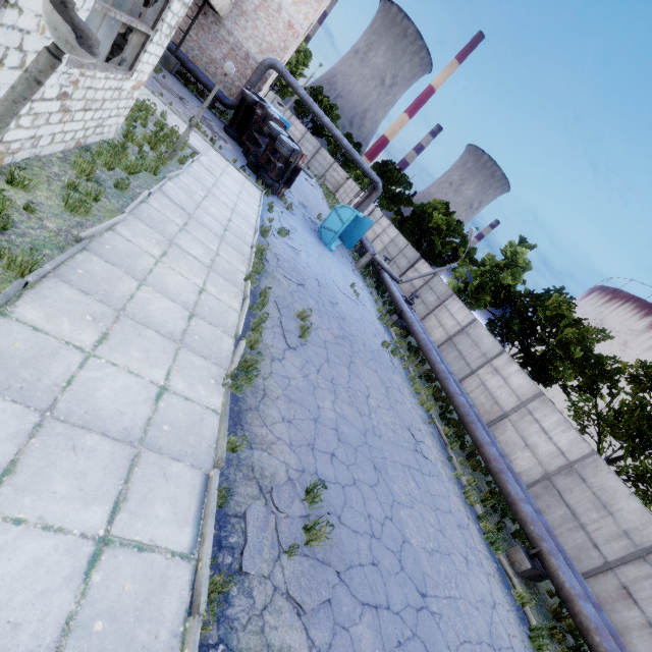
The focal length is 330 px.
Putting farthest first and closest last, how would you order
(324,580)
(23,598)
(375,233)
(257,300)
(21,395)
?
1. (375,233)
2. (257,300)
3. (324,580)
4. (21,395)
5. (23,598)

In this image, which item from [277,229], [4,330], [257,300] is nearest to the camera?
[4,330]

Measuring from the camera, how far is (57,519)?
296cm

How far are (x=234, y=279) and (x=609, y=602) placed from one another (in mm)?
14301

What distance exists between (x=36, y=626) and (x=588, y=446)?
1532 centimetres

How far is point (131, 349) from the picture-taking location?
475 centimetres

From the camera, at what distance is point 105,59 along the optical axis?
7738 millimetres

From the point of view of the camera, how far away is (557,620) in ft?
29.6

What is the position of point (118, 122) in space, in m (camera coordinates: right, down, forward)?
(-5.38, -5.27, 8.45)

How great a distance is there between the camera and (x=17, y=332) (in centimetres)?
377

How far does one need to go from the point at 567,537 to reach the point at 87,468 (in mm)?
14279

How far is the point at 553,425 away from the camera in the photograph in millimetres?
13133

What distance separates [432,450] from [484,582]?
3.64 m

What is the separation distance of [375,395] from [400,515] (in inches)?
151

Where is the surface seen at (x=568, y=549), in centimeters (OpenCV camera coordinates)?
(808, 744, 1084)

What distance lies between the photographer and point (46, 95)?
5086 mm

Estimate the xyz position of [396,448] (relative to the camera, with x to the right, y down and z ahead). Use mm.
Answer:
(1941, 3366, 8938)

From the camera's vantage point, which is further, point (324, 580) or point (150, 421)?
point (324, 580)

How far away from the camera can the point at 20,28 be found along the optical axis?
3.84 metres

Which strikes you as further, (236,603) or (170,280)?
(170,280)

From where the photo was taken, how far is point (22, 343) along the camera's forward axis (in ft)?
12.2

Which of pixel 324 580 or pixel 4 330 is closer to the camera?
pixel 4 330

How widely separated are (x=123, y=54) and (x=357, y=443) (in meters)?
10.7
